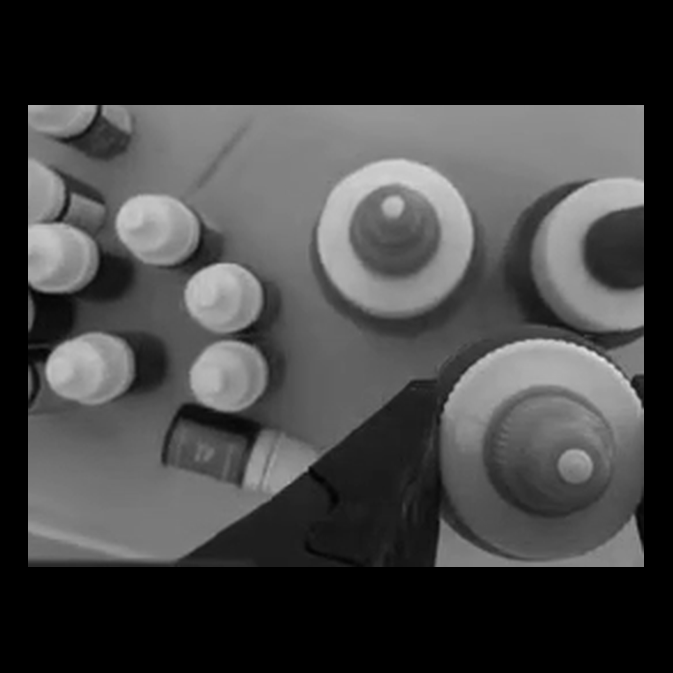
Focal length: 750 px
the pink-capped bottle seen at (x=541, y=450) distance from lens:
8.7 centimeters
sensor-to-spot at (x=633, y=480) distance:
8.8 centimeters
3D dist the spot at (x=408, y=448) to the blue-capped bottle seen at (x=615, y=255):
6.4 centimeters
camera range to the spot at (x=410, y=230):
13.1 centimeters
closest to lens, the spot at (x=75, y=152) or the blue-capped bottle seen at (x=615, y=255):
the blue-capped bottle seen at (x=615, y=255)
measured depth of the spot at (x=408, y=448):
8.0 centimeters
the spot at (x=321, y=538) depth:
6.3 centimeters
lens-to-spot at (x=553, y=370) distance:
9.1 centimeters
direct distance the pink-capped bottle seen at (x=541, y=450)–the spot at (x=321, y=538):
3.5 centimeters
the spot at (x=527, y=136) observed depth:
22.2 centimeters
